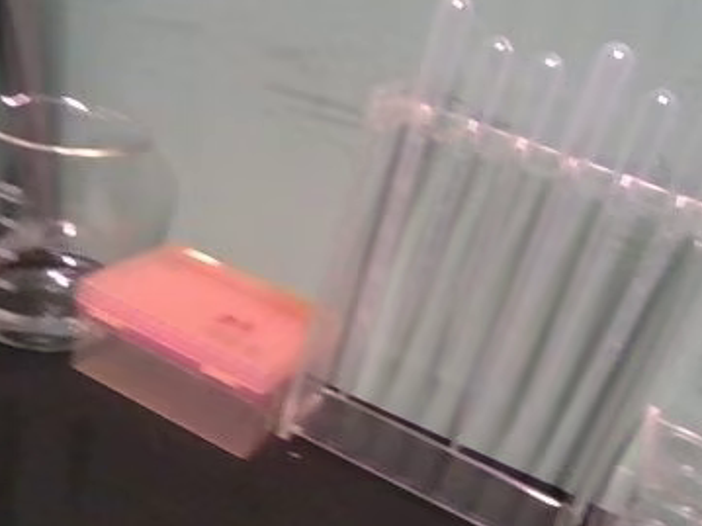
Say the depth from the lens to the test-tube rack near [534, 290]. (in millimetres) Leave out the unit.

394

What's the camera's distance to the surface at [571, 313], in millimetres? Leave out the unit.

390

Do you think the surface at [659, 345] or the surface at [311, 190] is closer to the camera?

surface at [659, 345]

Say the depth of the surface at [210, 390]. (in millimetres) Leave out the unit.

376

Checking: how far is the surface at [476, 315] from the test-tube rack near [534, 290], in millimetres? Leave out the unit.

36

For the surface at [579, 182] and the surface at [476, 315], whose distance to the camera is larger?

surface at [476, 315]

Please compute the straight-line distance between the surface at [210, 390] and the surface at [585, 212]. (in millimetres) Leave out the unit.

202

